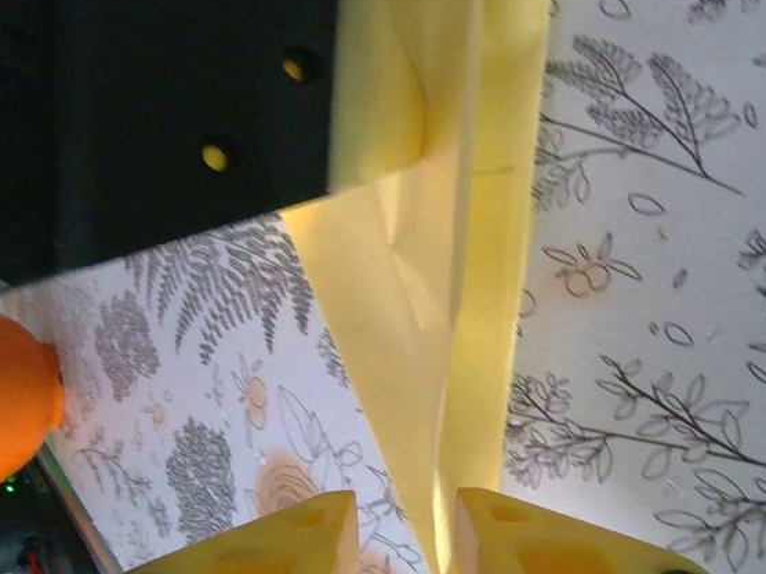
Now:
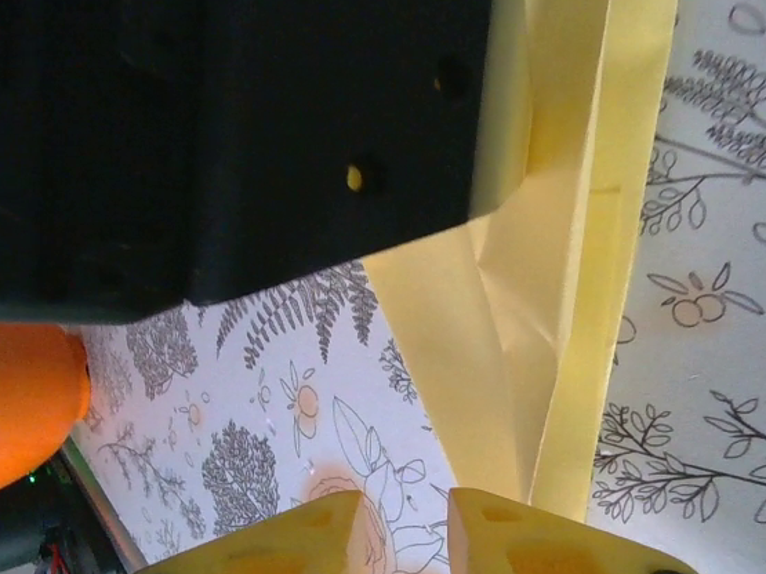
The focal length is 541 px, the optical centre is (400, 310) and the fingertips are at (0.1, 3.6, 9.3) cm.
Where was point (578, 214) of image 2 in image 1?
[464, 194]
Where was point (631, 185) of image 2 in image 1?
[522, 164]
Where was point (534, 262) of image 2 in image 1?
[434, 243]
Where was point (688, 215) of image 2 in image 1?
[574, 191]
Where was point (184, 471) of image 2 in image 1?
[150, 470]
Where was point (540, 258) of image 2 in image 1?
[439, 239]
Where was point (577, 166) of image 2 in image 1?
[459, 148]
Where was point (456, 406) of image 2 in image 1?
[381, 386]
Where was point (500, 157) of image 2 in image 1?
[358, 136]
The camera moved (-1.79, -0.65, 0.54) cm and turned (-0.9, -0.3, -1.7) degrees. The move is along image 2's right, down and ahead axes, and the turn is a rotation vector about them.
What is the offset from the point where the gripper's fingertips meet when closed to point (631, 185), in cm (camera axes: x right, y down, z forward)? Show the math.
Same point in image 1: (522, 164)
Lens distortion: small
Without the rotation = (522, 164) rotated by (0.9, 0.3, 1.7) degrees = (530, 158)
Shift in x = 530 - 631 = -101 px
Pixels from centre = 530 - 400 = 130 px
Depth = (focal length * move right - pixels from centre * move ahead) / shift = (541 * (-1.79) - 130 * 0.54) / (-101) = (-968.39 - 70.2) / (-101) = -1038.59 / (-101) = 10.3 cm
Right of the camera = (x - centre x) * depth / focal length = (631 - 400) * 10.3 / 541 = 4.4 cm
Down from the camera = (y - centre y) * depth / focal length = (185 - 310) * 10.3 / 541 = -2.4 cm
From the fingertips = (right, down, depth) - fingertips = (4.4, -2.4, 10.3) - (0.1, 3.6, 9.3) = (4.3, -6.0, 1.0) cm
Would the fingertips close on that exact spot? no
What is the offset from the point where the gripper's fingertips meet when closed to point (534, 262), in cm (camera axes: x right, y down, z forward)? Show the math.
Same point in image 1: (434, 243)
Lens distortion: small
Without the rotation = (434, 243) rotated by (0.9, 0.3, 1.7) degrees = (439, 235)
Shift in x = 439 - 534 = -95 px
Pixels from centre = 439 - 400 = 39 px
Depth = (focal length * move right - pixels from centre * move ahead) / shift = (541 * (-1.79) - 39 * 0.54) / (-95) = (-968.39 - 21.06) / (-95) = -989.45 / (-95) = 10.4 cm
Right of the camera = (x - centre x) * depth / focal length = (534 - 400) * 10.4 / 541 = 2.6 cm
Down from the camera = (y - centre y) * depth / focal length = (262 - 310) * 10.4 / 541 = -0.9 cm
From the fingertips = (right, down, depth) - fingertips = (2.6, -0.9, 10.4) - (0.1, 3.6, 9.3) = (2.5, -4.5, 1.1) cm
Would the fingertips close on that exact spot? no
